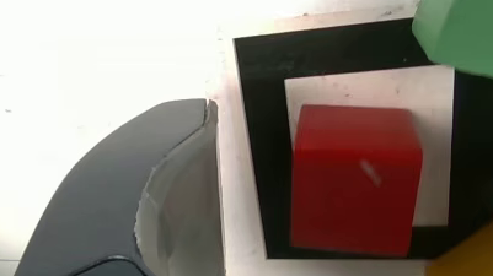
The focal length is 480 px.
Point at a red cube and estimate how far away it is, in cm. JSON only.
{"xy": [358, 155], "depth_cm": 15.3}
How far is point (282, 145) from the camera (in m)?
0.202
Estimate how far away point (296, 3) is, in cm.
17.5
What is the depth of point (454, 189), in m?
0.193
